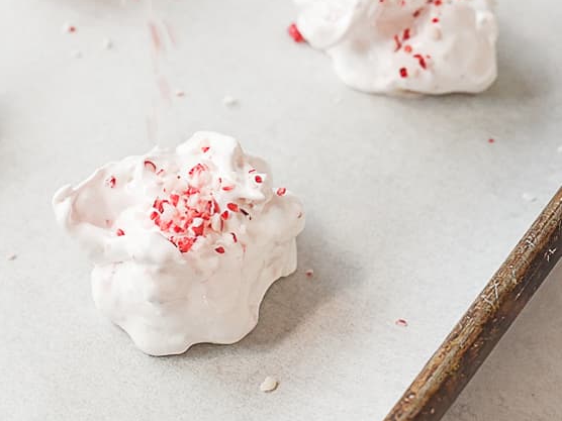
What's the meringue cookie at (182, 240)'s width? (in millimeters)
Maybe 43 millimeters.
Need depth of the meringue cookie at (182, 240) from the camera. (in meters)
Roughly 0.408 meters from the viewpoint.
